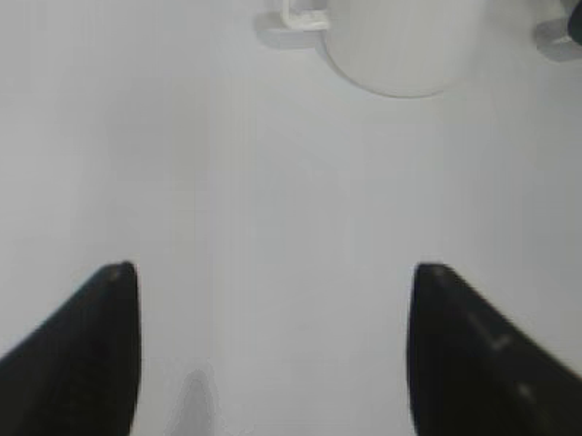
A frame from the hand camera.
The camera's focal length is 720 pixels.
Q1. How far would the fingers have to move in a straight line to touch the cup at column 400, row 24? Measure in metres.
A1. 0.275 metres

